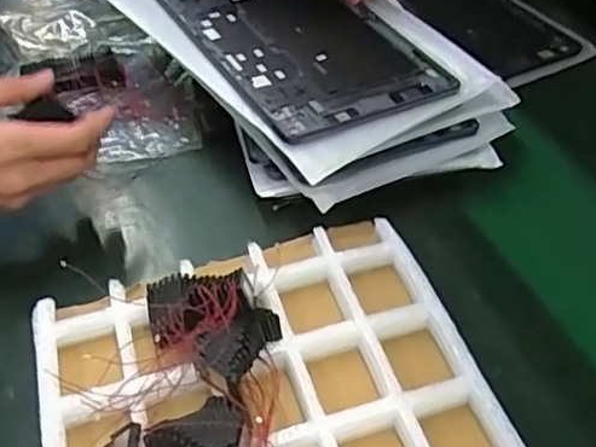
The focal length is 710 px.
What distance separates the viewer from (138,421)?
1.277ft

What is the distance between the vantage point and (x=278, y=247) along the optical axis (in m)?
0.523

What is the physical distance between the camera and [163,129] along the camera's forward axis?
619 millimetres

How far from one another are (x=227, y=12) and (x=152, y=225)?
0.210m

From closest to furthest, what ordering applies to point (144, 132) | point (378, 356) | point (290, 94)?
point (378, 356) < point (290, 94) < point (144, 132)

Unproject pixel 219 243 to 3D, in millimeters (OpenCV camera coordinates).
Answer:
(-60, 15, 538)

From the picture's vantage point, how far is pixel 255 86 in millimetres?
555

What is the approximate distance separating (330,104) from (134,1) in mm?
219

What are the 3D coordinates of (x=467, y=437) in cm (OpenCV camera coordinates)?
(9.9, 12.6, 41.6)

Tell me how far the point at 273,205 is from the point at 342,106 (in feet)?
0.305

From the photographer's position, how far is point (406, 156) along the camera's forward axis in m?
0.550

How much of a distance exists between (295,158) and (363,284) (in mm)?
101

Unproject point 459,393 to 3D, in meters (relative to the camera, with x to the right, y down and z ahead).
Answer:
(0.095, 0.100, 0.416)

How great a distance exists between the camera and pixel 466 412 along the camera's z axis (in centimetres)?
42.4

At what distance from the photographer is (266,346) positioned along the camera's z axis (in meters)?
0.430

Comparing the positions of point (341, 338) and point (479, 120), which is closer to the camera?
point (341, 338)

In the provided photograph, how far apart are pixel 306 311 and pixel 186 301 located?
0.099m

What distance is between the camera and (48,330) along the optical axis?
44.2 centimetres

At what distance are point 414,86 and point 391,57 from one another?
4.3cm

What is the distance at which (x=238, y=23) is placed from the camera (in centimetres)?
61.9

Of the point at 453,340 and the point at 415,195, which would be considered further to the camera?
the point at 415,195

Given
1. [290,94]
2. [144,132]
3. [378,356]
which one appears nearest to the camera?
[378,356]

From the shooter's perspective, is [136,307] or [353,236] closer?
[136,307]
